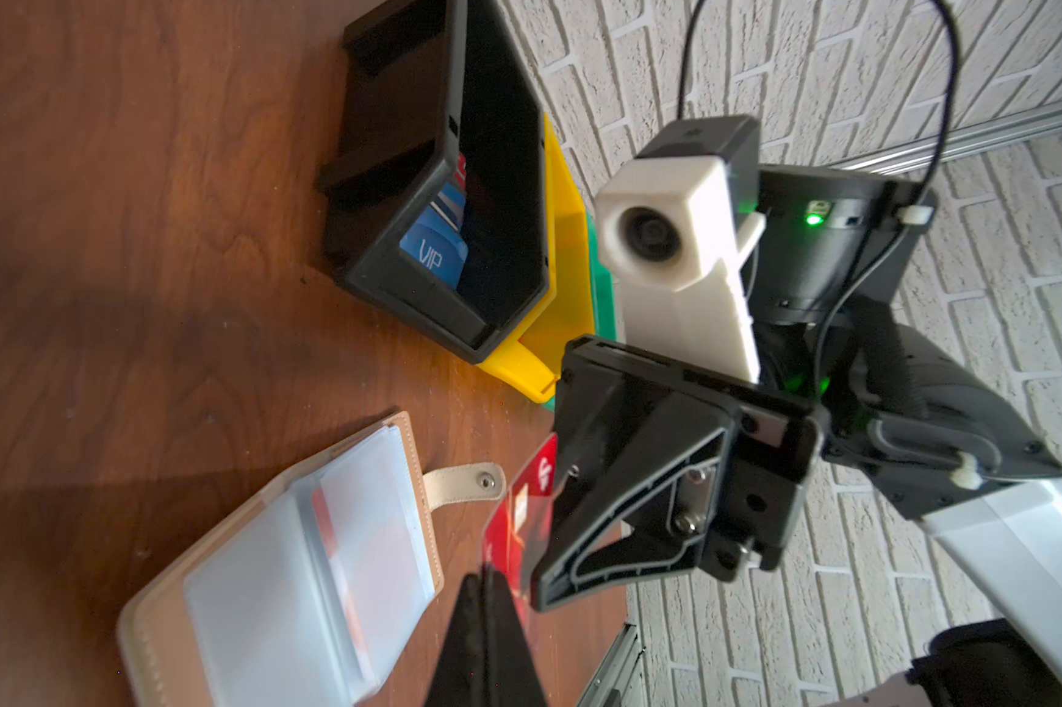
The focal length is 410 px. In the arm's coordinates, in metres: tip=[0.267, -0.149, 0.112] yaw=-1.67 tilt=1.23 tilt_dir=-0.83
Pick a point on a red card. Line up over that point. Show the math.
Red card: at (505, 545)
Spot straight below the gripper: (217, 564)
Gap right in the image ≈ 0.018 m
Gap up in the image ≈ 0.008 m
Image right, in the arm's axes = (cos(yaw), sin(yaw)) = (cos(-1.67), sin(-1.67)) = (-0.099, -0.995)
Image up, in the arm's axes = (-sin(yaw), cos(yaw)) = (0.995, -0.099)
Move = gap right · image right + gap up · image up = 0.018 · (-0.099, -0.995) + 0.008 · (0.995, -0.099) = (0.006, -0.019) m
Goal = tip + move = (0.267, -0.149) + (0.006, -0.019) = (0.273, -0.168) m
Length of the move = √(0.006² + (-0.019)²) = 0.01992 m
Lined up before the move (within 0.02 m)? 0.01992 < 0.02, so yes
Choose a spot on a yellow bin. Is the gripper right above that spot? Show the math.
Yellow bin: at (525, 360)
Spot straight below the gripper: (217, 564)
Gap right in the image ≈ 0.187 m
Gap up in the image ≈ 0.112 m
Image right, in the arm's axes = (cos(yaw), sin(yaw)) = (cos(-1.67), sin(-1.67)) = (-0.099, -0.995)
Image up, in the arm's axes = (-sin(yaw), cos(yaw)) = (0.995, -0.099)
Move = gap right · image right + gap up · image up = 0.187 · (-0.099, -0.995) + 0.112 · (0.995, -0.099) = (0.093, -0.197) m
Goal = tip + move = (0.267, -0.149) + (0.093, -0.197) = (0.360, -0.346) m
Length of the move = √(0.093² + (-0.197)²) = 0.218 m
Lined up (within 0.02 m)? 0.218 ≥ 0.02, so no
